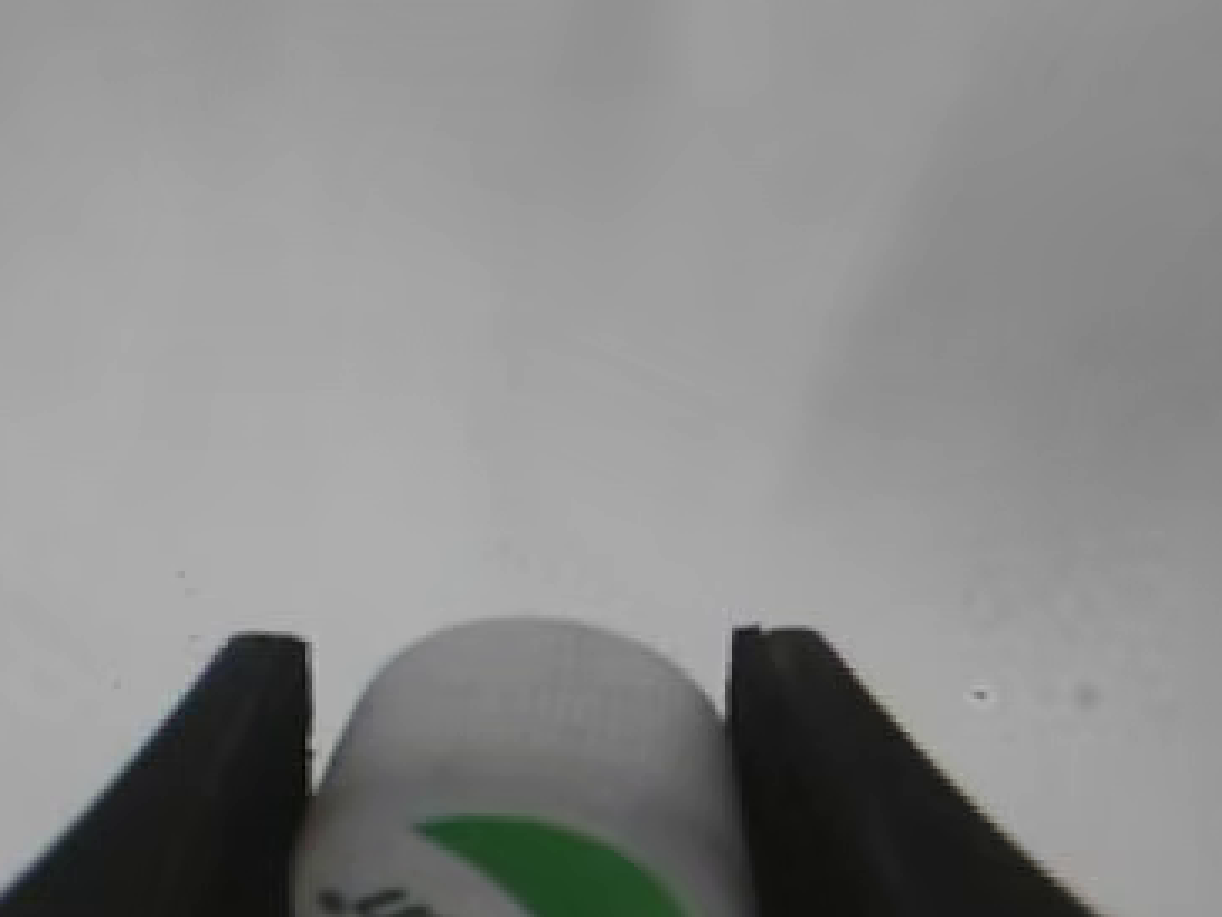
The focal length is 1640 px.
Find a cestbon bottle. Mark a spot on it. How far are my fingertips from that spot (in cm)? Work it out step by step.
Where the fingertips would meet: at (526, 757), depth ~ 12.1 cm
Cestbon bottle: at (522, 861), depth ~ 9.4 cm
Forward = object depth - fingertip depth = 9.4 - 12.1 = -2.7 cm
Right of the fingertips ~ 0.0 cm
Down from the fingertips ~ 0.0 cm
Distance = sqrt(forward**2 + right**2 + down**2) = sqrt((-2.7)**2 + 0.0**2 + 0.0**2) = 2.7 cm
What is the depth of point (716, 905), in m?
0.10
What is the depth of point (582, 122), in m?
0.14
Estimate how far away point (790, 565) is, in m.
0.15
